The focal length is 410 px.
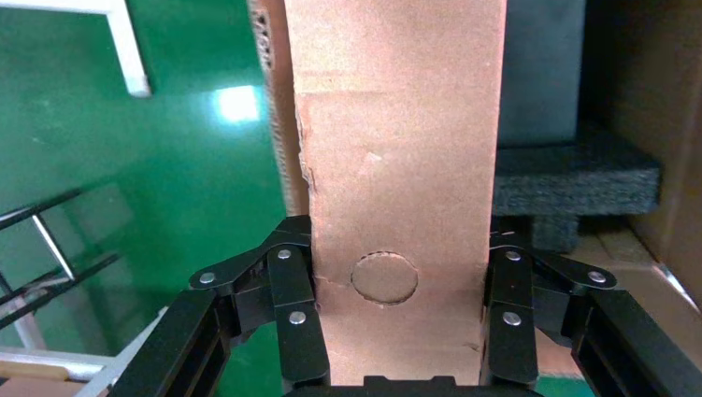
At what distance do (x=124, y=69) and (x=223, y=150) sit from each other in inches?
12.87

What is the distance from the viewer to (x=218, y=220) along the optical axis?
48.53 inches

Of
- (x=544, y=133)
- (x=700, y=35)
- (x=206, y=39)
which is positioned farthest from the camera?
(x=206, y=39)

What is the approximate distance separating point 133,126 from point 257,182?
38.9cm

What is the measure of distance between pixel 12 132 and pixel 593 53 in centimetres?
155.8

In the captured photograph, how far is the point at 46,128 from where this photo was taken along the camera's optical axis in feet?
4.023

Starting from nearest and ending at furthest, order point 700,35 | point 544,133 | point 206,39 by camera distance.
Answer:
point 700,35 → point 544,133 → point 206,39

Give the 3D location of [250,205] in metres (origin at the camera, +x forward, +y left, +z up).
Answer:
(1.178, 0.288, -0.019)

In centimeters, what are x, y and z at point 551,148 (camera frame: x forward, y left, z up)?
(43.0, -21.4, 5.4)

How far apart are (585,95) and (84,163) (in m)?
1.342

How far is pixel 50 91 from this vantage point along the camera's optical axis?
3.813ft

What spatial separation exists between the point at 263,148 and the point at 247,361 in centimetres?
86.3

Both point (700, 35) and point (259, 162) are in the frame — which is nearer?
point (700, 35)

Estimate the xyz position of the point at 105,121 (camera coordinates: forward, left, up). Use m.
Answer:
(1.161, 0.704, 0.220)

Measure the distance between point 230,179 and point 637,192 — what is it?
39.31 inches

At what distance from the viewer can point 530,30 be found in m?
0.411

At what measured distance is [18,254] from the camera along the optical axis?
1.494 meters

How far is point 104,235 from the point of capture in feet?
4.526

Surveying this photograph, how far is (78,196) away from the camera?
1.321m

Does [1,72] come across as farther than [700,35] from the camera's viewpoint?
Yes

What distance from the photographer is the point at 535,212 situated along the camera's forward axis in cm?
37.8

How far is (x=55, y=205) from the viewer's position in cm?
136.7
